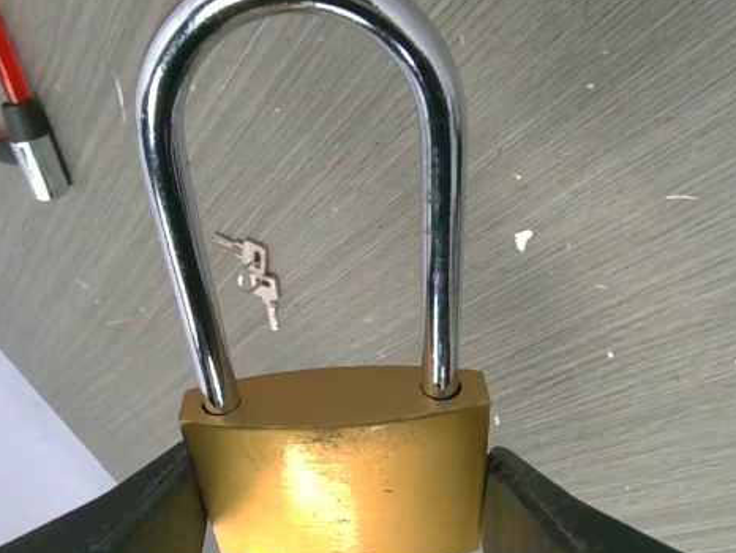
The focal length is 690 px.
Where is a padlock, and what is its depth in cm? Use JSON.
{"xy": [337, 449], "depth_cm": 12.7}
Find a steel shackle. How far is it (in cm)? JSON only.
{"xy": [169, 57], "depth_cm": 8.8}
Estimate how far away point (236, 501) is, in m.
0.14
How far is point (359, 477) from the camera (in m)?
0.13
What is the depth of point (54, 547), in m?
0.09
